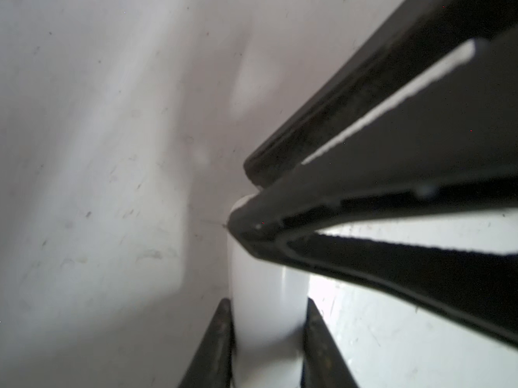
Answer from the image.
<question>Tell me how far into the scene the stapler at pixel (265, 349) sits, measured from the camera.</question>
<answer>approx. 79 mm</answer>
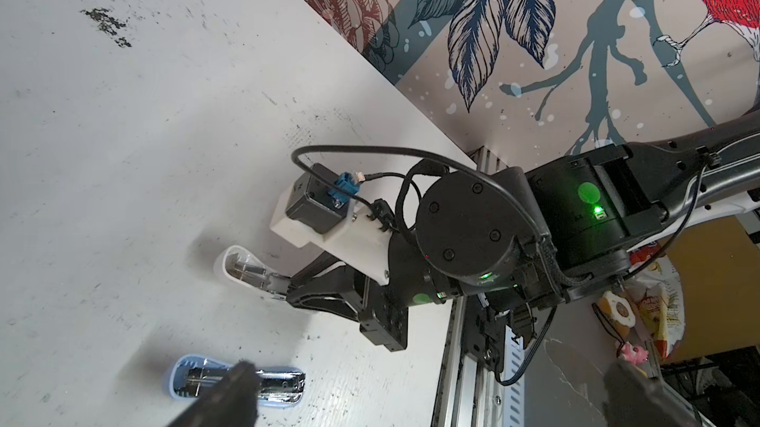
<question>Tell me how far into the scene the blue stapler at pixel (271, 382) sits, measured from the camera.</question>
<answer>approx. 291 mm</answer>
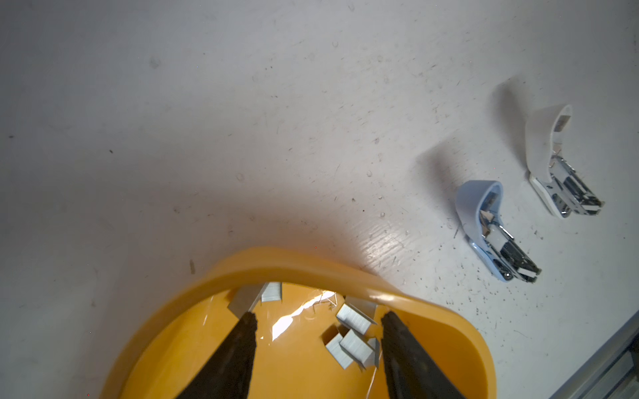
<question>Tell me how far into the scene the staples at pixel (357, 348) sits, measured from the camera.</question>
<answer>approx. 152 mm</answer>
